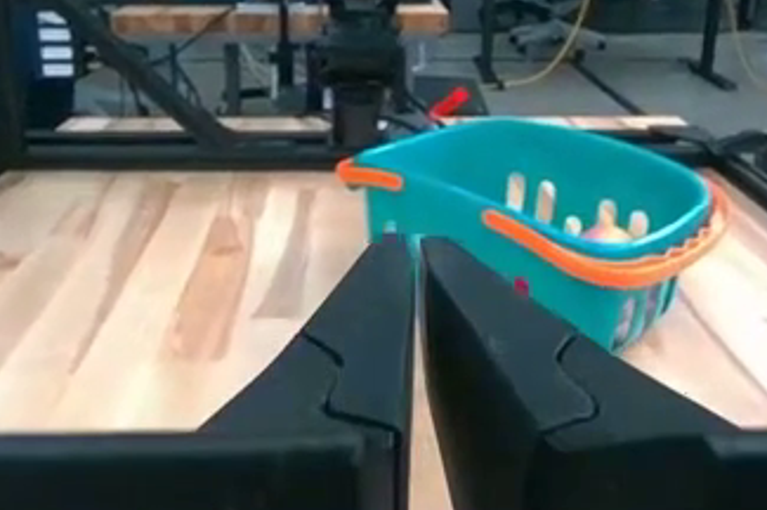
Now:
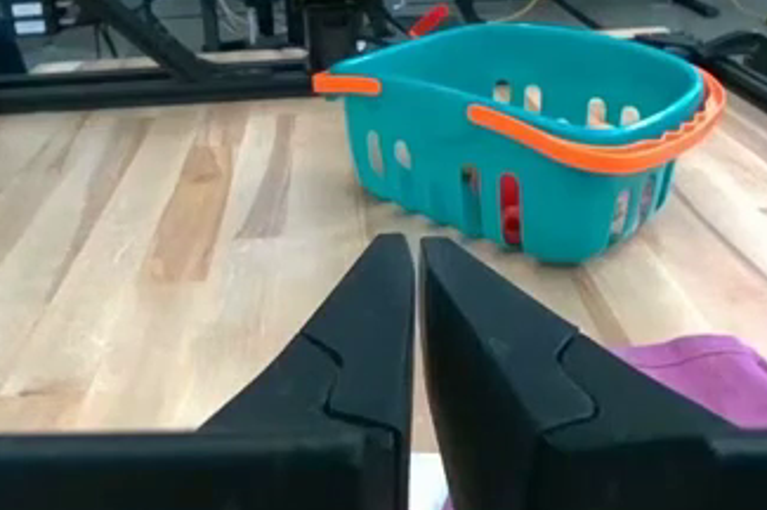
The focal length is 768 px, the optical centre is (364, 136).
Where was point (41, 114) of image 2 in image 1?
[70, 172]
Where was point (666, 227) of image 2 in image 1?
[670, 330]
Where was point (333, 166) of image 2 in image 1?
[350, 247]
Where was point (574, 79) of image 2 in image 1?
[587, 179]
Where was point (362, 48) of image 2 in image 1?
[383, 128]
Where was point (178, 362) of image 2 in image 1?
hidden
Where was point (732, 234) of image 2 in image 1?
[733, 344]
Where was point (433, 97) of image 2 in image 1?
[450, 198]
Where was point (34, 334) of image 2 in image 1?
[59, 405]
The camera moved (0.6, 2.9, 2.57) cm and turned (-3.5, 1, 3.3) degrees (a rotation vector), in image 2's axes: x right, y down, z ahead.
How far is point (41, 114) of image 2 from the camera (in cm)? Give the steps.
In image 1: (70, 172)
Lens distortion: small
Without the rotation = (70, 172) rotated by (3.5, -1, -3.3) degrees = (56, 143)
Disparity in y = 143 - 114 = 29 px
Pixels from centre = 143 - 136 = 7 px
Depth = (focal length * move down - pixels from centre * move ahead) / disparity = (768 * 2.9 - 7 * 2.57) / 29 = (2227.2 - 17.99) / 29 = 2209.21 / 29 = 76.2 cm
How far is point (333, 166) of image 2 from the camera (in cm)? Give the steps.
In image 1: (350, 247)
Lens distortion: small
Without the rotation = (350, 247) rotated by (3.5, -1, -3.3) degrees = (342, 201)
Disparity in y = 201 - 166 = 35 px
Pixels from centre = 201 - 136 = 65 px
Depth = (focal length * move down - pixels from centre * move ahead) / disparity = (768 * 2.9 - 65 * 2.57) / 35 = (2227.2 - 167.05) / 35 = 2060.15 / 35 = 58.9 cm
